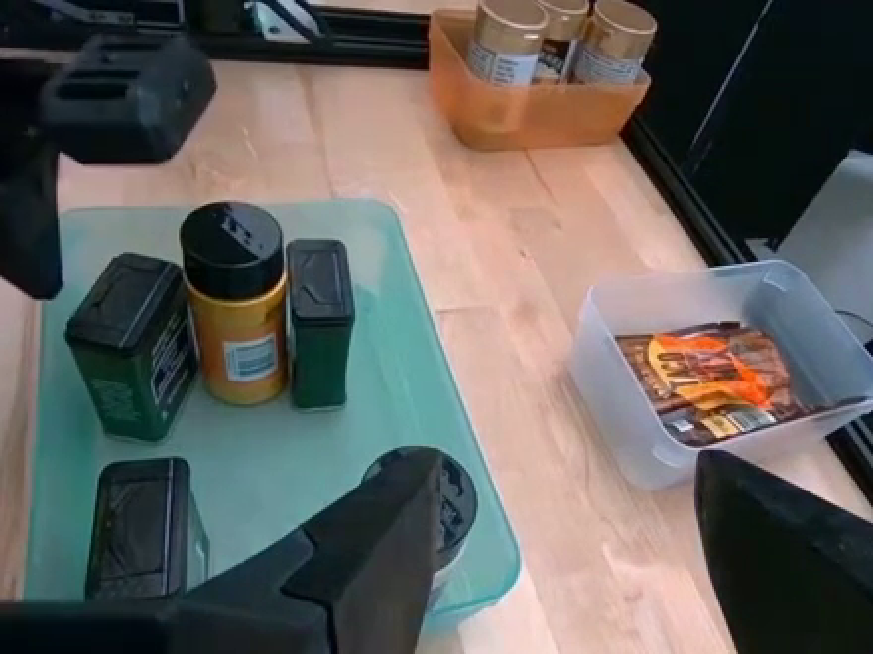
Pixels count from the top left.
The z-distance from the camera to the tray at (268, 476) is 34.3 cm.
A gripper closing on the black lid at (229, 236) needs an opening of about 4.1 cm.
The range from the camera to the black lid at (229, 236) is 29.1 cm.
A string stretched from the tray at (268, 476) to the black lid at (229, 236) would measure 12.9 cm.
